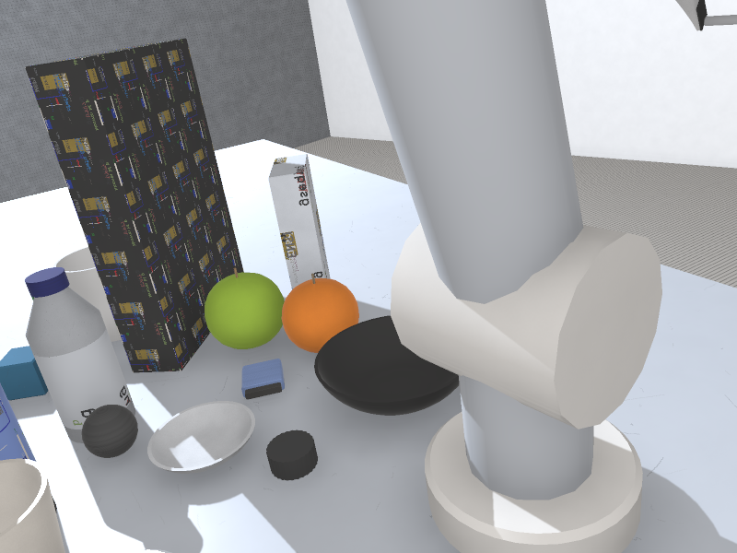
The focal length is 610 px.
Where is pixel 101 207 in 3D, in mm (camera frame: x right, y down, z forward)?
(-240, -62, 553)

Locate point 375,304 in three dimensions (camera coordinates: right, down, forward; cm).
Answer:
(0.8, 3.2, 69.4)

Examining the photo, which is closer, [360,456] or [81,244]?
[360,456]

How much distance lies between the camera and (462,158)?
259 millimetres

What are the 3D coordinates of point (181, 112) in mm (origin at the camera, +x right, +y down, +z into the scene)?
(-199, -174, 655)

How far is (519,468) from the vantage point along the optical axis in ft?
1.15

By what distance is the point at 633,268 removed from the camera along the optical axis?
307 mm

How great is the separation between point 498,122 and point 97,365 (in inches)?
16.11

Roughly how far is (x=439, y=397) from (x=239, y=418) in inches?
6.68

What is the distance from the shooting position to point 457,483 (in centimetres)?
37.9

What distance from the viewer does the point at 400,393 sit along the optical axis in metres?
0.53

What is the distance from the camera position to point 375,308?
68.6 centimetres

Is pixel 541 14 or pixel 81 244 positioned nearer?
pixel 541 14

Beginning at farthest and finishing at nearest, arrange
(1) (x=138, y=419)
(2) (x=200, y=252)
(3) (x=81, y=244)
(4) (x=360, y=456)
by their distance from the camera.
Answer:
(3) (x=81, y=244) → (2) (x=200, y=252) → (1) (x=138, y=419) → (4) (x=360, y=456)

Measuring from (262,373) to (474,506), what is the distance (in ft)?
0.88

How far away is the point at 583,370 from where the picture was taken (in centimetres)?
29.7

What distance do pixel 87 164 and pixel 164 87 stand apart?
0.13 metres

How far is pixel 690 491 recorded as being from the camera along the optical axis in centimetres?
39.2

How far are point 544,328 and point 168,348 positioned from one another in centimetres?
43.5

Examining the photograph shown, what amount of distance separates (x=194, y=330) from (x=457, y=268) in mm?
422

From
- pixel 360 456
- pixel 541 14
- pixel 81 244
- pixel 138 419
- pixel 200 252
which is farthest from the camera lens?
pixel 81 244

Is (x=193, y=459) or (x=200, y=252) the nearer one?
(x=193, y=459)

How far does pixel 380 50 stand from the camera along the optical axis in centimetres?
24.7
